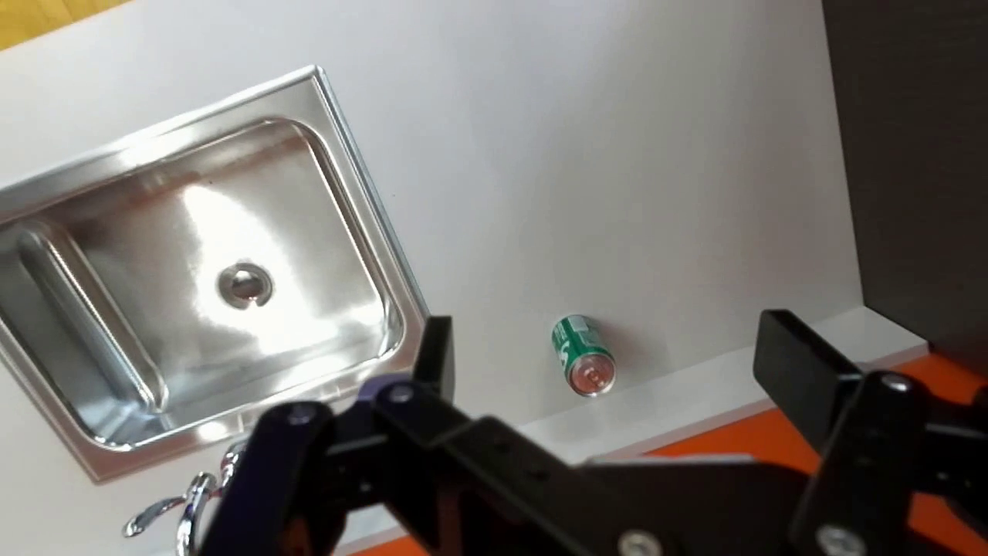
Would the can @ (584, 356) make it through a 20 mm-wide passage?
A. No B. Yes
=> A
